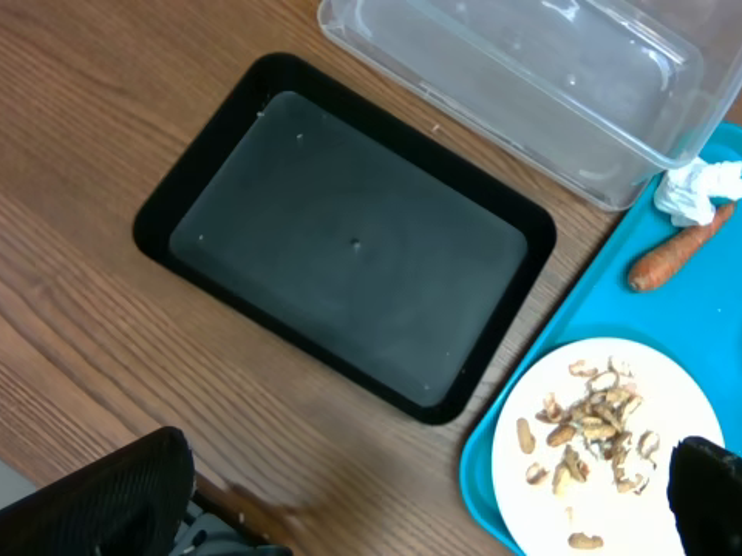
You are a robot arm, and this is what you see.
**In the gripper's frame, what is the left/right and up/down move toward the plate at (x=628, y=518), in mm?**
right by 151, down by 261

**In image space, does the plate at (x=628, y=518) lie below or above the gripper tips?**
below

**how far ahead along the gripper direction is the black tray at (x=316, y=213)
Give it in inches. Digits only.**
12

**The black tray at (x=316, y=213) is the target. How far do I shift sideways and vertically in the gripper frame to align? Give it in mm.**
left by 92, down by 57

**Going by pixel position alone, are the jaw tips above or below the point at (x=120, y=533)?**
above

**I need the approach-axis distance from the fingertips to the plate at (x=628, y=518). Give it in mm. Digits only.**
193

